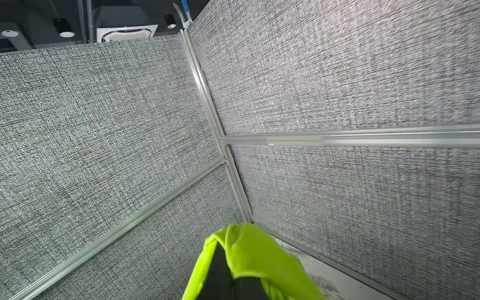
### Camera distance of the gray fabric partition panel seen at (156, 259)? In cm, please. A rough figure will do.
about 66cm

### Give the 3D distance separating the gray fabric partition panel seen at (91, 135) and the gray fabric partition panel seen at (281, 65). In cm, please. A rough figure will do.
about 62cm

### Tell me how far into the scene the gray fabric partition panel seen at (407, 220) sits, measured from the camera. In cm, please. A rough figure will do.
about 42cm

